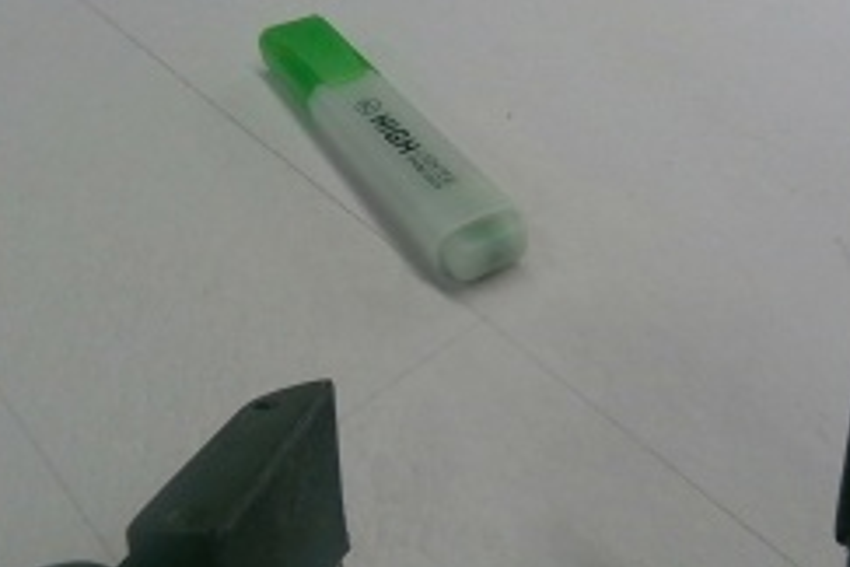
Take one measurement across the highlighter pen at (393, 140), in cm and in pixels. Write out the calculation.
True size ~ 2.4 cm
Edge pixels: (355, 179), (417, 117)
Size in pixels = sqrt((417 - 355)**2 + (179 - 117)**2) = 88 px
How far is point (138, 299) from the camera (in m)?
0.19
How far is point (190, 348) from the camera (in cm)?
17.7
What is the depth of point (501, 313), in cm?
18.6
